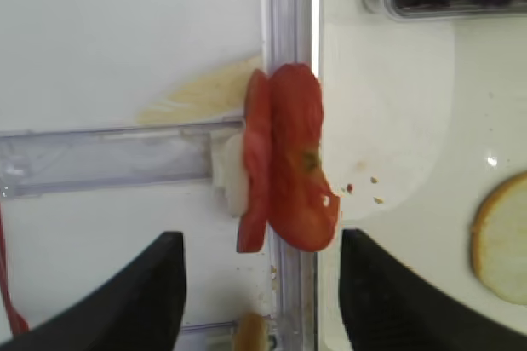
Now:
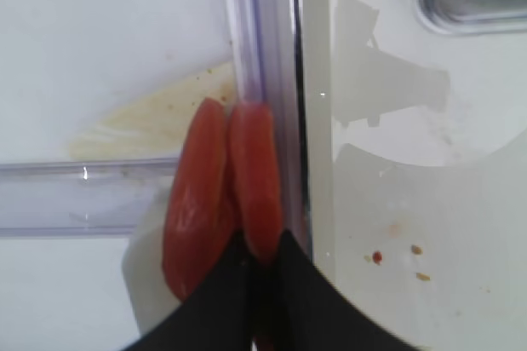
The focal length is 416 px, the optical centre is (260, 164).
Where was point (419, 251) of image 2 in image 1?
[375, 181]
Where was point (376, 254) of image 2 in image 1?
[349, 185]
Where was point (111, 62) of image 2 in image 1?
[181, 54]
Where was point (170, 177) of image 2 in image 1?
[212, 135]
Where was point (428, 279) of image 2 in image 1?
[382, 202]
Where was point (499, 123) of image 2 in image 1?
[416, 92]
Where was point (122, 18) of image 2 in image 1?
[192, 25]
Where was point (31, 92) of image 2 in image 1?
[119, 74]
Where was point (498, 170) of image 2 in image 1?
[417, 122]
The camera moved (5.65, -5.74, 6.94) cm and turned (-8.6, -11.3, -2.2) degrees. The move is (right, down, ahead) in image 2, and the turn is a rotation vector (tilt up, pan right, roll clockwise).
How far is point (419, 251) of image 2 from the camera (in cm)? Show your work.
In image 1: (375, 181)
Lens distortion: small
Corrected for the turn = (375, 181) rotated by (8.6, 11.3, 2.2) degrees = (471, 124)
Parallax in y = 124 − 251 = -127 px
Pixels from centre = 124 − 164 = -40 px
Depth = (focal length × move down − pixels from centre × move ahead) ÷ parallax = (416 × (-5.74) − (-40) × 6.94) ÷ (-127) = (-2387.84 − (-277.6)) ÷ (-127) = -2110.24 ÷ (-127) = 16.6 cm
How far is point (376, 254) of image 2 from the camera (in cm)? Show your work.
In image 1: (349, 185)
Lens distortion: small
Corrected for the turn = (349, 185) rotated by (8.6, 11.3, 2.2) degrees = (441, 127)
Parallax in y = 127 − 254 = -127 px
Pixels from centre = 127 − 164 = -37 px
Depth = (focal length × move down − pixels from centre × move ahead) ÷ parallax = (416 × (-5.74) − (-37) × 6.94) ÷ (-127) = (-2387.84 − (-256.78)) ÷ (-127) = -2131.06 ÷ (-127) = 16.8 cm
